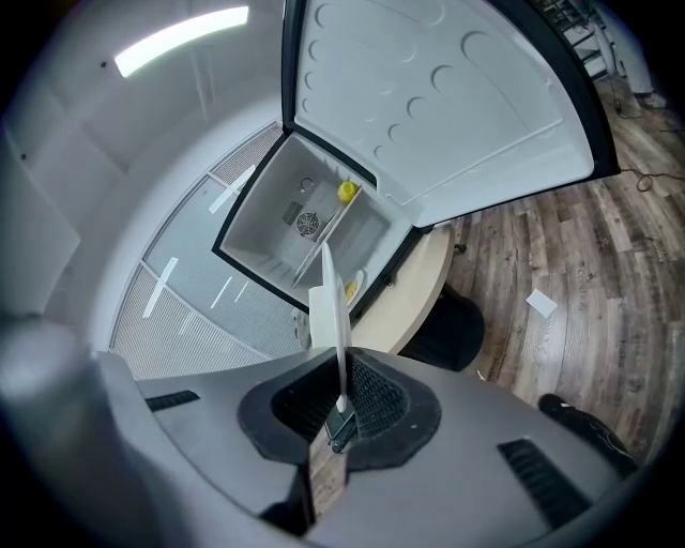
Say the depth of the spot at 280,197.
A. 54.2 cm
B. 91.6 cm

A.

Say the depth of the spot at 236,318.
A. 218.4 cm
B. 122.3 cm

B.

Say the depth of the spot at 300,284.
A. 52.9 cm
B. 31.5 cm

A.

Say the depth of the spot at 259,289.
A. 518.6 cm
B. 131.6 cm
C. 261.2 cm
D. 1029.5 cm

B.

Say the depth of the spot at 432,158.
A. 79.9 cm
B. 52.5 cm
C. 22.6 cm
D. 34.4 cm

C.

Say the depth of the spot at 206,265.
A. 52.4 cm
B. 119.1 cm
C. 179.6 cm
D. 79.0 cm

B.

